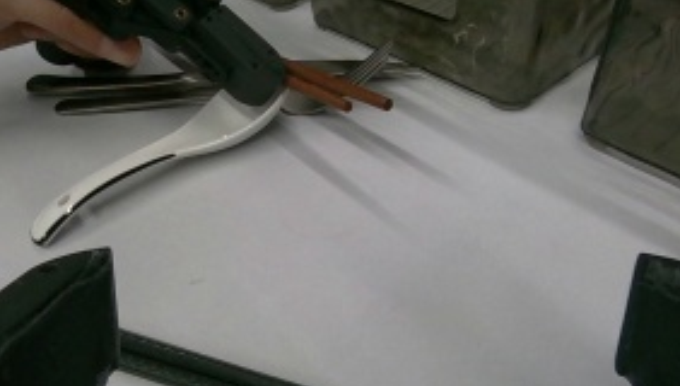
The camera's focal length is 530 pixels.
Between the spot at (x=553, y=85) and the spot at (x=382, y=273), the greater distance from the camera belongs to the spot at (x=553, y=85).
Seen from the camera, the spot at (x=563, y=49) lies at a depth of 23.5 cm.
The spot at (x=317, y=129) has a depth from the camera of 24.8 cm.
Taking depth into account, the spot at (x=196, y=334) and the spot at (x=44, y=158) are 14.9 cm apart.
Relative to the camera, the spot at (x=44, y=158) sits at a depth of 25.9 cm.
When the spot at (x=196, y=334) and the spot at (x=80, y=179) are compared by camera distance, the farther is the spot at (x=80, y=179).
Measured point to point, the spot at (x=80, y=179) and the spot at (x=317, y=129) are 11.4 cm apart.
